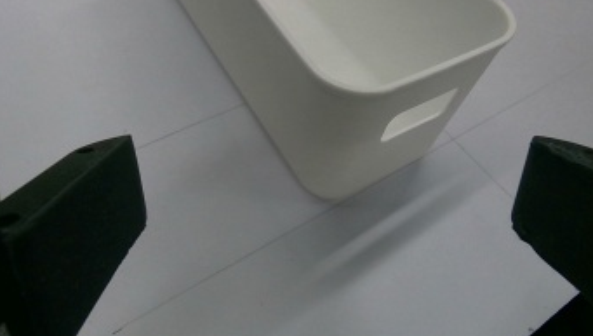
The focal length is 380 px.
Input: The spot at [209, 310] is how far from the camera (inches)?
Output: Roughly 7.0 inches.
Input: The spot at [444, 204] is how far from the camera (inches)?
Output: Roughly 8.5 inches.
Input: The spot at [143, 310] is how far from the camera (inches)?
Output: Roughly 7.0 inches.
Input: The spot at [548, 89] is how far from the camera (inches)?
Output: Roughly 10.7 inches.
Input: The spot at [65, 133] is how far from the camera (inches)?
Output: Roughly 9.1 inches.
